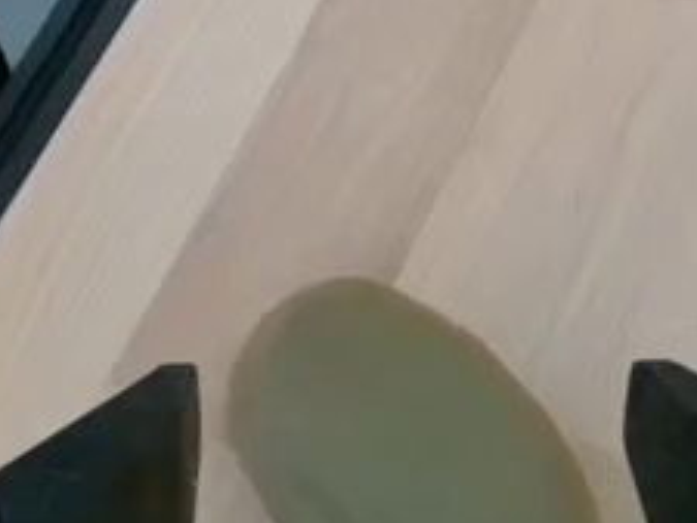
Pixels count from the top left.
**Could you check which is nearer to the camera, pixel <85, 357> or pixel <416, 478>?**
It's pixel <416, 478>.

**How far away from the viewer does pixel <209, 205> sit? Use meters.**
About 0.227 meters.

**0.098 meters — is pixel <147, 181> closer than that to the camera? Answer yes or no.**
No

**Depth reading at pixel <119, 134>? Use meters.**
Roughly 0.237 meters.

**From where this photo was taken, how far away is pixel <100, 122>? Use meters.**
That's 0.239 meters.

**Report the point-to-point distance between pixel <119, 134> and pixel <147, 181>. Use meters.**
Looks like 0.015 meters.

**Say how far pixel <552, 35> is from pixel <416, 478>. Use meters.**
My estimate is 0.116 meters.

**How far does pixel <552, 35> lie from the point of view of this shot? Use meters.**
I'd say 0.226 meters.

